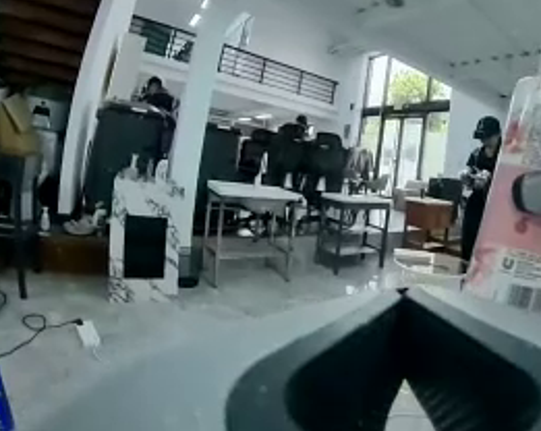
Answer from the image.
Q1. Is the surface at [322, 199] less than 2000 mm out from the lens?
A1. no

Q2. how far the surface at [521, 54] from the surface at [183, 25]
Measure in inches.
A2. 310.3 in

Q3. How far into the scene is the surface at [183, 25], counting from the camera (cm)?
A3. 750.2 cm

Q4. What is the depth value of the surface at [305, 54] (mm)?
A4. 5583 mm

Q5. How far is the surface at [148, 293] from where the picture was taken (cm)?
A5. 230.9 cm

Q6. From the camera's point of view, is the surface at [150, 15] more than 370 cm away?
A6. yes

